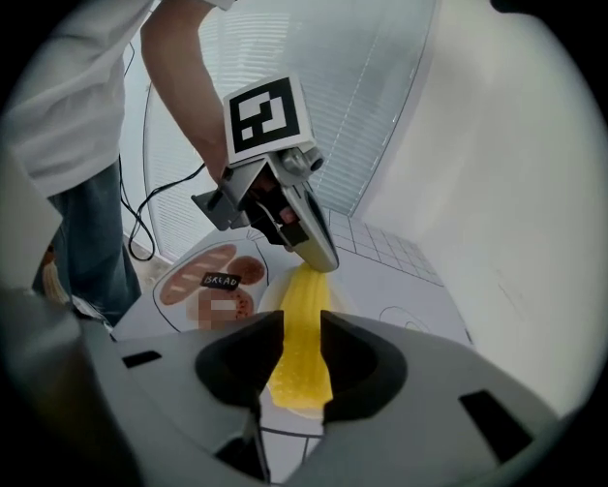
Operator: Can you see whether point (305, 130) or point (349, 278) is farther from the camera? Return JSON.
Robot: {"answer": "point (349, 278)"}
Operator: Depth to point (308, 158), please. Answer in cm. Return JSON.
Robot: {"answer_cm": 13.3}
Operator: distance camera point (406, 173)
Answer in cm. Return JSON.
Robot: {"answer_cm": 38.7}
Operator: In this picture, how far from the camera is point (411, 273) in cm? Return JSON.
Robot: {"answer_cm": 32.3}
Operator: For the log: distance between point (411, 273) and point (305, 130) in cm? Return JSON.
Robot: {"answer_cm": 39.6}
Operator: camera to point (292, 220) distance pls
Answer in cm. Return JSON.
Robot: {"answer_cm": 12.8}
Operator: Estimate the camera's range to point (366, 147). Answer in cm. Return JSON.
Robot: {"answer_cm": 39.0}
